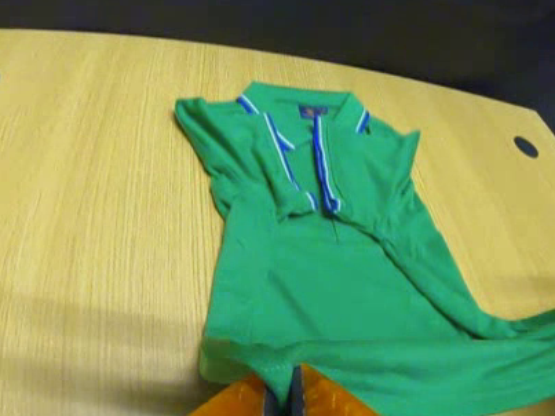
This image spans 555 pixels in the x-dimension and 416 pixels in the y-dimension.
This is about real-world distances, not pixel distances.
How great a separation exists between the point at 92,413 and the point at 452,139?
57.8 cm

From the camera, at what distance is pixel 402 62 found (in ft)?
2.170

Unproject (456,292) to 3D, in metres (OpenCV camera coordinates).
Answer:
(0.170, 0.093, 0.389)

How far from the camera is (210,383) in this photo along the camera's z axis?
11.73 inches

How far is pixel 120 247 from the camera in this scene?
35.6cm

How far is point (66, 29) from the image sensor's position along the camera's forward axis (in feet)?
1.768

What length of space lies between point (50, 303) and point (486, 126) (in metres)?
0.672

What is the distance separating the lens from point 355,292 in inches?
14.76

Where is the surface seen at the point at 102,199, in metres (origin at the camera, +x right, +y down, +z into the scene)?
(-0.161, -0.009, 0.383)

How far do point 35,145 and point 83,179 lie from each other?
79mm

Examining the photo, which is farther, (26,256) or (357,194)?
(357,194)

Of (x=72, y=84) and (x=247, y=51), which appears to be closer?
(x=72, y=84)

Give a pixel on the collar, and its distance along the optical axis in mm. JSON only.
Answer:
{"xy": [303, 110], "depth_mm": 543}

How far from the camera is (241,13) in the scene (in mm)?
560

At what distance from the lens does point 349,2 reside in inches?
22.03

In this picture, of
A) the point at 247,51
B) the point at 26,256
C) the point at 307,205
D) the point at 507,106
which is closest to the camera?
the point at 26,256

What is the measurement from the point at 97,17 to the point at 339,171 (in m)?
0.419

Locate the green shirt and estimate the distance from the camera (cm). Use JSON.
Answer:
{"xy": [324, 276], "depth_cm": 37.8}

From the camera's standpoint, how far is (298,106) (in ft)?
1.785
